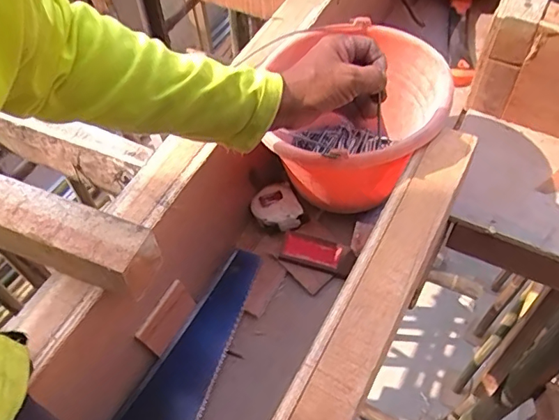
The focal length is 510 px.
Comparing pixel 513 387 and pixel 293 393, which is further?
pixel 513 387

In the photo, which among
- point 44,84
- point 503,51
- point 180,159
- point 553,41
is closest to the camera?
point 44,84

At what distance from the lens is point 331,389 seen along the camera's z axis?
433 mm

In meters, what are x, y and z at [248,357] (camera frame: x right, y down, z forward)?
(-0.039, 0.186, 0.645)

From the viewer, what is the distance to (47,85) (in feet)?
1.257

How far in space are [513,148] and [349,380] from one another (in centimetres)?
55.5

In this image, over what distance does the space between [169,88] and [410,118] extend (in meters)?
0.395

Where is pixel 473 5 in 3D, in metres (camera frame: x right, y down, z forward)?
(0.380, -0.401, 1.003)

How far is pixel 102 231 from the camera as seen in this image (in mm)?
460

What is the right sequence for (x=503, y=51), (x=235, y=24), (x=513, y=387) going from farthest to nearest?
1. (x=235, y=24)
2. (x=513, y=387)
3. (x=503, y=51)

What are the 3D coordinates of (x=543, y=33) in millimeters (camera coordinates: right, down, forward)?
(347, -233, 674)

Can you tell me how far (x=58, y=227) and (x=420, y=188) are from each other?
36.5 cm

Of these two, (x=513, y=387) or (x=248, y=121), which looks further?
(x=513, y=387)

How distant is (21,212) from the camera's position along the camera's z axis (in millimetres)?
472

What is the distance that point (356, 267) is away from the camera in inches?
19.50

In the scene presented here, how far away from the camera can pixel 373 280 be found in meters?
0.489

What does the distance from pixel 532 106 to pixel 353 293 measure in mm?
524

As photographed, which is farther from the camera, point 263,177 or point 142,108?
point 263,177

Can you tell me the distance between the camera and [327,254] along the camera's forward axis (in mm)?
691

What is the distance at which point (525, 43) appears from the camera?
71.6 centimetres

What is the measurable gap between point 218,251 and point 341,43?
34.7 cm

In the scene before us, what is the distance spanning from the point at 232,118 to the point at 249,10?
43.5cm

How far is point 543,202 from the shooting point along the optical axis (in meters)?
0.722
